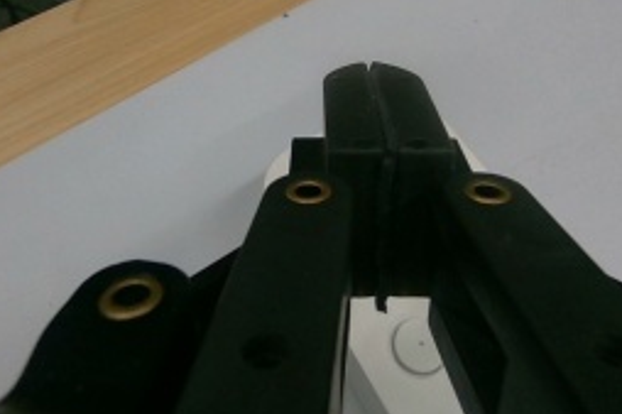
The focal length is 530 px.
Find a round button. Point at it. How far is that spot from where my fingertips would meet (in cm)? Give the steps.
Where the fingertips would meet: pixel (354, 111), depth: about 10.8 cm
Round button: pixel (415, 349), depth: about 14.2 cm
Forward = object depth - fingertip depth = 14.2 - 10.8 = 3.4 cm
Right of the fingertips: about 1.8 cm
Down from the fingertips: about 6.2 cm
Straight-line distance = sqrt(forward^2 + right^2 + down^2) = sqrt(3.4^2 + 1.8^2 + 6.2^2) = 7.3 cm
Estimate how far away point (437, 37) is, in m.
0.247
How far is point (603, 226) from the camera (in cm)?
19.5
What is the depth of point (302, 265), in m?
0.062
